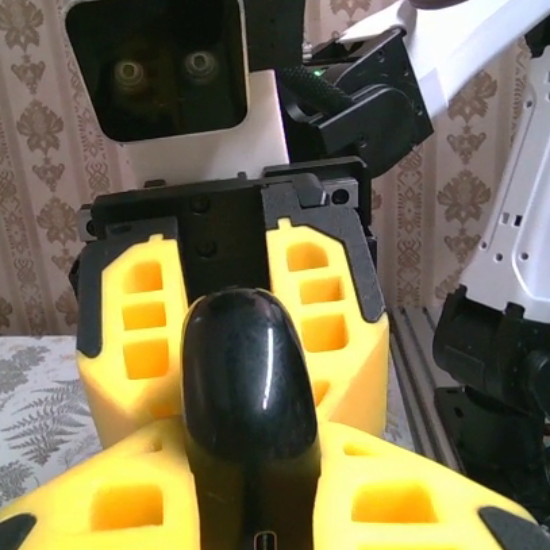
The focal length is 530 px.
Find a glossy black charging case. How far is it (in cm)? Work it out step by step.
Position in the image: (249, 434)
Endpoints: (187, 437), (316, 423)
Apparent size = √((316 − 187)² + (437 − 423)²) = 130 px
Physical size ≈ 1.8 cm
Depth = focal length × physical size / apparent size = 530 × 1.8 / 130 = 7.3 cm
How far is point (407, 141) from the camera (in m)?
0.254
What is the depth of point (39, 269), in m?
0.794
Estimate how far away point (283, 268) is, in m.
0.134
